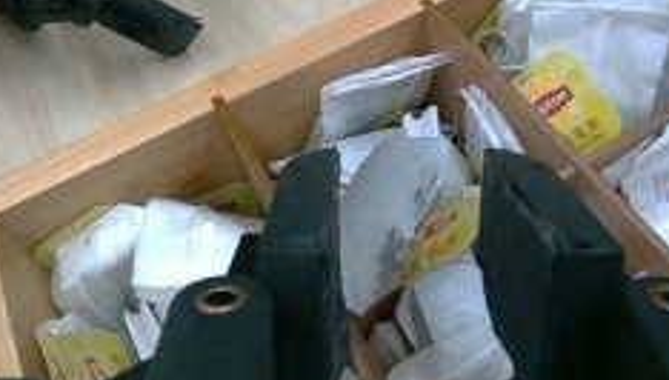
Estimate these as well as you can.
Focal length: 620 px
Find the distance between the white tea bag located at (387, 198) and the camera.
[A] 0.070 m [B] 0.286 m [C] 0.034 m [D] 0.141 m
[D]
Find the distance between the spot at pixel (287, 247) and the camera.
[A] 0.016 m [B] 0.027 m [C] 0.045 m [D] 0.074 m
[D]
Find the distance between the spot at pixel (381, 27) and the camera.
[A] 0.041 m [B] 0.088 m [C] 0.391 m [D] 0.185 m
[D]
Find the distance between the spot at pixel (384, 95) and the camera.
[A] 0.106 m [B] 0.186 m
[B]
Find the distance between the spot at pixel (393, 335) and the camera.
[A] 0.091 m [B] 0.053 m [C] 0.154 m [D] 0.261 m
[C]
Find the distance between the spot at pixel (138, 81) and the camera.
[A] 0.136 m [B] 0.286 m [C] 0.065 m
[B]
